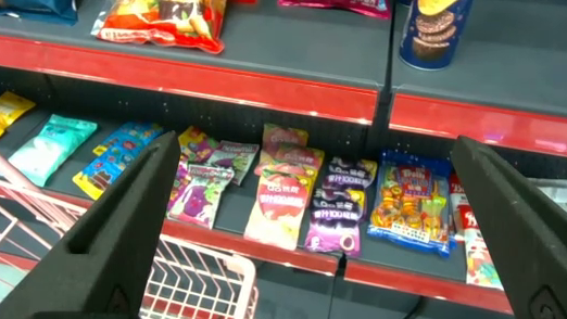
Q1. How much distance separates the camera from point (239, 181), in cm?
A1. That's 80.8 cm.

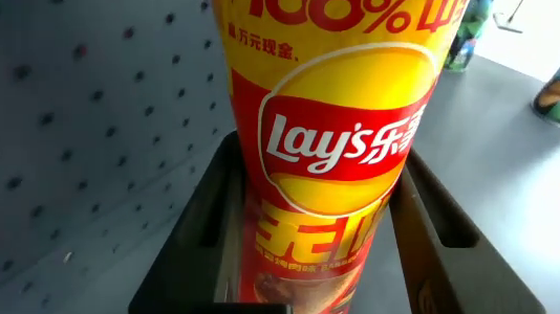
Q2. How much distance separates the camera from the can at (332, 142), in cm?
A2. That's 7.4 cm.

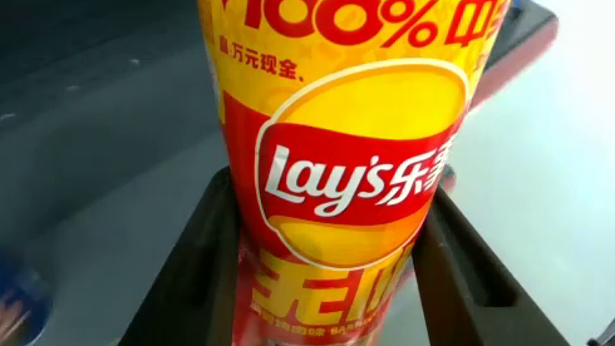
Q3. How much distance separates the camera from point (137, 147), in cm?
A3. That's 46.6 cm.

